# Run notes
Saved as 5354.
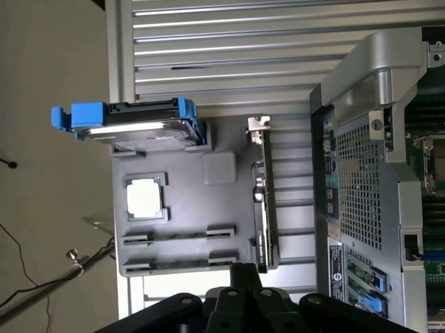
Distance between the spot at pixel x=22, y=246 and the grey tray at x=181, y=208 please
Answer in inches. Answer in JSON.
{"estimate_in": 49.1}
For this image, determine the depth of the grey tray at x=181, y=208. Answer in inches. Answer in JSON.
{"estimate_in": 14.5}
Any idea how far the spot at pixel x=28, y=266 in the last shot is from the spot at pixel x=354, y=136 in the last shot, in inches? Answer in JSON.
{"estimate_in": 57.6}
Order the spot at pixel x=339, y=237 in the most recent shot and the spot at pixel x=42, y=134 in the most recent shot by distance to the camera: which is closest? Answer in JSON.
{"estimate": "spot at pixel x=339, y=237 in the most recent shot"}
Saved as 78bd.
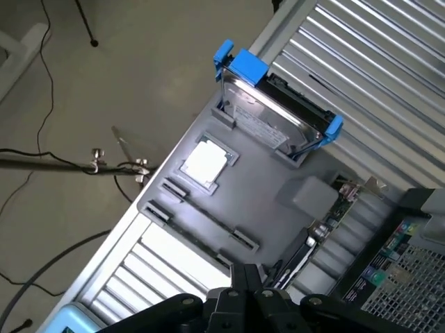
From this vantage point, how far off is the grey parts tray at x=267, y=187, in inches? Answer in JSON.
{"estimate_in": 14.1}
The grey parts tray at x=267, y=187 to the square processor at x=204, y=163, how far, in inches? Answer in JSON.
{"estimate_in": 3.5}
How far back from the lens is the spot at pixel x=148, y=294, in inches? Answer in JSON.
{"estimate_in": 14.3}
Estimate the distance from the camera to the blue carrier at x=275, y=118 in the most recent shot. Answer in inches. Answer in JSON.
{"estimate_in": 9.0}
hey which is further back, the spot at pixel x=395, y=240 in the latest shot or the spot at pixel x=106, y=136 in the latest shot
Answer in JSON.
{"estimate": "spot at pixel x=106, y=136 in the latest shot"}
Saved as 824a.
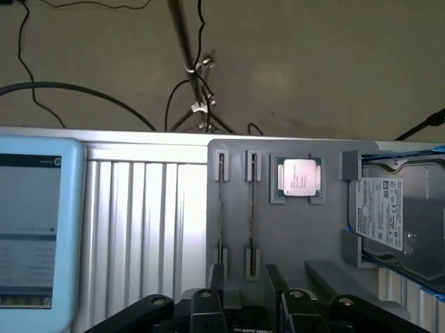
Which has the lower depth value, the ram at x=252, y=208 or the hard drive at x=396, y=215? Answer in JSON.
{"estimate": "hard drive"}
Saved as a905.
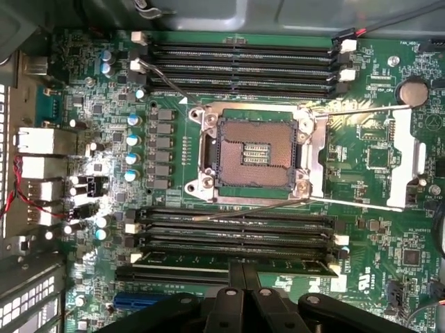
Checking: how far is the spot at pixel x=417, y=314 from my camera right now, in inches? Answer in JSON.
{"estimate_in": 8.0}
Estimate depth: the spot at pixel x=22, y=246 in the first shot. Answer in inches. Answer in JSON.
{"estimate_in": 48.4}
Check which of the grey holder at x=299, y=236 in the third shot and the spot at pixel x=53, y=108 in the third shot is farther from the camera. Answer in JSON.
{"estimate": "spot at pixel x=53, y=108 in the third shot"}
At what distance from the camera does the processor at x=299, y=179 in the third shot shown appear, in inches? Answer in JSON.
{"estimate_in": 12.3}
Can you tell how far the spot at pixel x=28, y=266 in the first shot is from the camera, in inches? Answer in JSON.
{"estimate_in": 48.2}
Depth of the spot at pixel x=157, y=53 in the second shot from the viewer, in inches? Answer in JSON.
{"estimate_in": 49.6}
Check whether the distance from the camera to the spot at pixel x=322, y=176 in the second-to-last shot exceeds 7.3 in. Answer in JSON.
{"estimate": true}
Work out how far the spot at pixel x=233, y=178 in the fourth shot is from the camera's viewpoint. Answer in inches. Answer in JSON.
{"estimate_in": 8.1}
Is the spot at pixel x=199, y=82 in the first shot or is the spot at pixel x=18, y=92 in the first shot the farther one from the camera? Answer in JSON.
{"estimate": "spot at pixel x=18, y=92 in the first shot"}
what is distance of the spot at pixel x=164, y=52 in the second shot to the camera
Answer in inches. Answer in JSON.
{"estimate_in": 49.5}
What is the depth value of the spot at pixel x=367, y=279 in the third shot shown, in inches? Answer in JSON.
{"estimate_in": 12.8}
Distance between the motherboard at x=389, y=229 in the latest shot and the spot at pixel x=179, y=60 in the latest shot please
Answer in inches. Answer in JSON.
{"estimate_in": 8.0}
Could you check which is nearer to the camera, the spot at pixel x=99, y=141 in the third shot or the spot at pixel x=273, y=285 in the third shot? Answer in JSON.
{"estimate": "spot at pixel x=273, y=285 in the third shot"}
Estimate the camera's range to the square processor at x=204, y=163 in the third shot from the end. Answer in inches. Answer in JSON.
{"estimate_in": 13.7}
